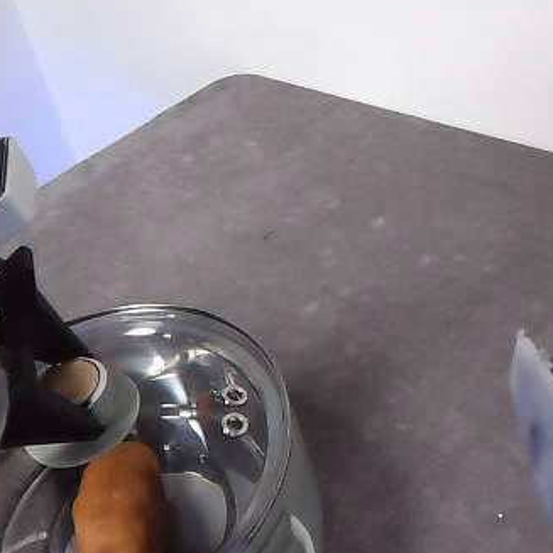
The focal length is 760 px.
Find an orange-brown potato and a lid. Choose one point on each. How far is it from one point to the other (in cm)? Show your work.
Orange-brown potato: at (120, 509), depth ~ 46.2 cm
Lid: at (210, 388), depth ~ 53.4 cm
Gap in the image plane ~ 7.6 cm
Depth gap = 53.4 - 46.2 = 7.2 cm
Distance = sqrt(gap in the image plane**2 + depth gap**2) = sqrt(7.6**2 + 7.2**2) = 10.5 cm
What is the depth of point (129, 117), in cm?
150.0
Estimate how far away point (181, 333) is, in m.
0.534
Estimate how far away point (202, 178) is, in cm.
94.2
